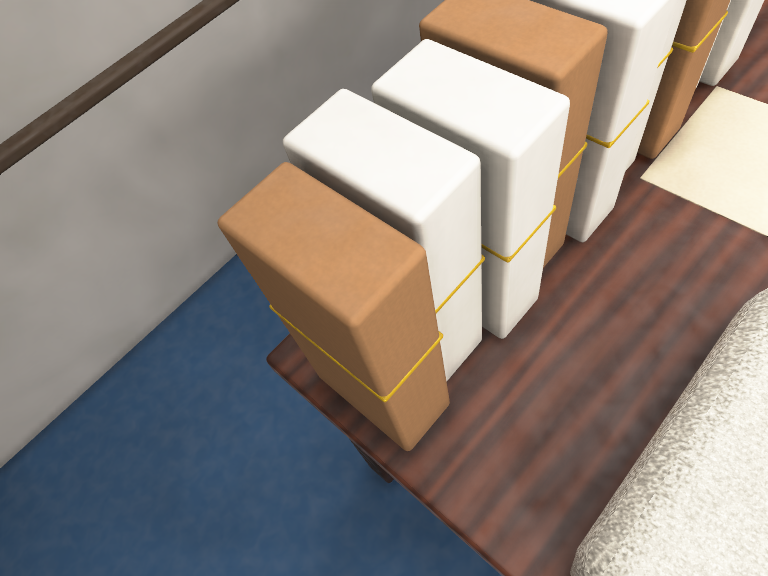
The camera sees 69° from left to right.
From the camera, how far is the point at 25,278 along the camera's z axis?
4.658 feet

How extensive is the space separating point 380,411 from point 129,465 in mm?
1284

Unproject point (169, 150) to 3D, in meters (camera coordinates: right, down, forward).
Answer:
(-0.593, -0.380, 1.539)

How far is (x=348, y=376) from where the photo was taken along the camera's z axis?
0.61 meters

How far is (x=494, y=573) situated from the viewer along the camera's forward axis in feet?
4.38

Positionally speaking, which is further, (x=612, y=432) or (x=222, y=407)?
(x=222, y=407)

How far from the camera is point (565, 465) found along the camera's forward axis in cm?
70.9

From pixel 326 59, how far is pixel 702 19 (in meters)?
1.30

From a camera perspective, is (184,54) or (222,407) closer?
(184,54)

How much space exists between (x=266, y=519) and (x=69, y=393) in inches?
30.07

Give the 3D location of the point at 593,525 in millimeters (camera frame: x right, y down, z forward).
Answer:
(232, 262, 615)

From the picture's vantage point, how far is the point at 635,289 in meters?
0.82

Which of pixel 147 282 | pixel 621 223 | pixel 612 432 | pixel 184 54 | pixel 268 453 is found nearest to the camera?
pixel 612 432

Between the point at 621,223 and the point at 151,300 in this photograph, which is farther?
the point at 151,300

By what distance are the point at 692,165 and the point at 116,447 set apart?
5.391 ft

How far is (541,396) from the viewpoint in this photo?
0.76 meters

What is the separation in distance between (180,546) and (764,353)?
1.44 meters

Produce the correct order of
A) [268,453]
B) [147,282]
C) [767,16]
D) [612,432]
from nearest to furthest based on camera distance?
[612,432]
[767,16]
[268,453]
[147,282]

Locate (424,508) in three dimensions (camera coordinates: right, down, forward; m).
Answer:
(0.104, 0.569, 1.435)

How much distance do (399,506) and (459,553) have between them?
0.19 m

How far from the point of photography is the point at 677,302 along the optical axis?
79.8 cm

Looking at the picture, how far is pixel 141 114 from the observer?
1.42 meters

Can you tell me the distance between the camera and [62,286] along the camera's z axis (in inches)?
59.51
